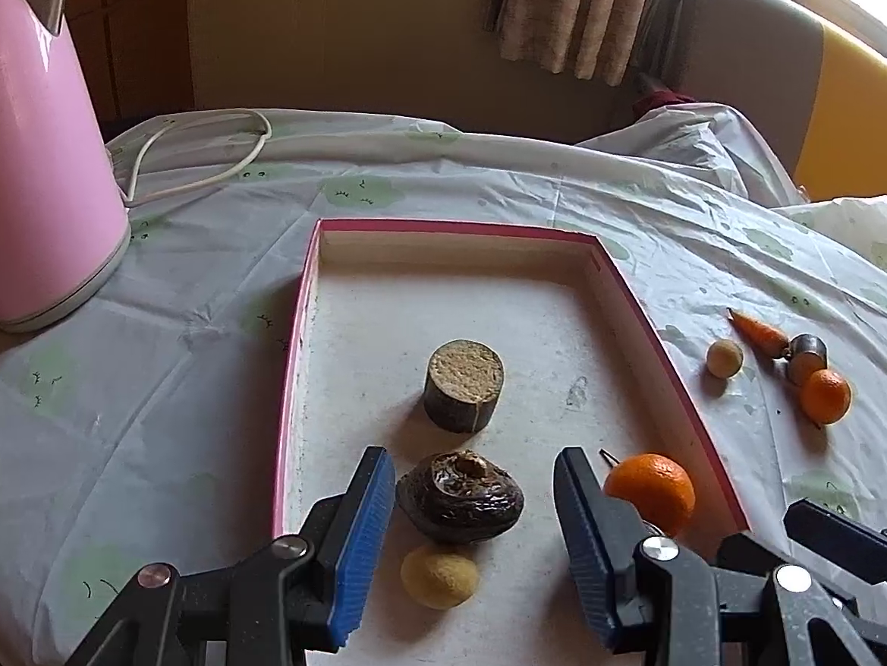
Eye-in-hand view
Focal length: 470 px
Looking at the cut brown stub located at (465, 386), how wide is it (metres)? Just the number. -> 0.034
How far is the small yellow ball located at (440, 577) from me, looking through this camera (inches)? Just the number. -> 5.8
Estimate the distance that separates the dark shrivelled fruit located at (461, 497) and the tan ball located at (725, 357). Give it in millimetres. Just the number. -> 203
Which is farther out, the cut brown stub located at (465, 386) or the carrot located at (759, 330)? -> carrot
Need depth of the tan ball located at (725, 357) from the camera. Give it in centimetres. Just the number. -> 26.8
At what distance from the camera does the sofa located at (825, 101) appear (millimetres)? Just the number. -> 814
